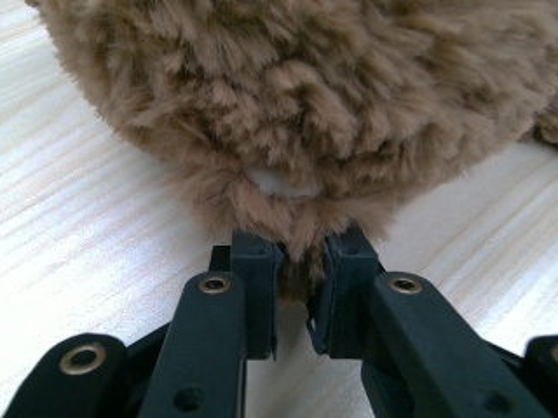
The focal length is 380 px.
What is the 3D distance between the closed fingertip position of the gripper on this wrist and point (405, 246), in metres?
0.038

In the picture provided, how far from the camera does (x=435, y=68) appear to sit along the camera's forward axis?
2.65 inches

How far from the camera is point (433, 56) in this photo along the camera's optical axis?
66 mm

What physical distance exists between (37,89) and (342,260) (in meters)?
0.146

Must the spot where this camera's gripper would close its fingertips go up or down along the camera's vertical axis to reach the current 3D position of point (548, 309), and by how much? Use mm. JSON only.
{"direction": "down", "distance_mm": 21}

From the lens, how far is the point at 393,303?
66mm

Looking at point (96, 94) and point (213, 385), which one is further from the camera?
point (96, 94)

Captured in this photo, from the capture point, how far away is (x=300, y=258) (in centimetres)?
8.4

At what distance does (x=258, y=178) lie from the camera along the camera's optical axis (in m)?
0.078

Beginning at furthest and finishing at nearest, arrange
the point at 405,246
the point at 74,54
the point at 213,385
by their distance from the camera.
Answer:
the point at 405,246, the point at 74,54, the point at 213,385

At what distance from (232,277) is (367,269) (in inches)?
1.05

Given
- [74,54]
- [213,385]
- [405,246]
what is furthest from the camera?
[405,246]

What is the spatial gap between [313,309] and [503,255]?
0.072 meters

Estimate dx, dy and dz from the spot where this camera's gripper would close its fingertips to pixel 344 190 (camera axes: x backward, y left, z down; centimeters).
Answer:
(3.4, -1.1, -1.1)

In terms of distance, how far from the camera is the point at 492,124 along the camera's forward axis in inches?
2.93

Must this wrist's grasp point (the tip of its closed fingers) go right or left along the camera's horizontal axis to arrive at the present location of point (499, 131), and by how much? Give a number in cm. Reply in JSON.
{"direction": "right", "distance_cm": 4.1}

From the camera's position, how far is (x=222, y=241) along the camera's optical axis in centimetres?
10.6

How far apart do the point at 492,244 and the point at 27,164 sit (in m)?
0.160

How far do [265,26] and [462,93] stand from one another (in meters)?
0.037

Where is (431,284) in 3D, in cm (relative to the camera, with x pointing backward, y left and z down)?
(-7.2, -2.8, 1.4)

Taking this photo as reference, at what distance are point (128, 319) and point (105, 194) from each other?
45mm

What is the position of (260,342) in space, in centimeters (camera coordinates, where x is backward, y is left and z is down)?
(-7.7, 0.4, 2.7)

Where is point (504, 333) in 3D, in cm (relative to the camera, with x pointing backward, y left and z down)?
(-10.9, -6.3, 3.5)

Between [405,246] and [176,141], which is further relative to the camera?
[405,246]

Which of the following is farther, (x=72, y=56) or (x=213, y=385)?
(x=72, y=56)

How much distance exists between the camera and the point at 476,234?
0.125 metres

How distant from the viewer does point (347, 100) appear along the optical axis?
2.64 inches
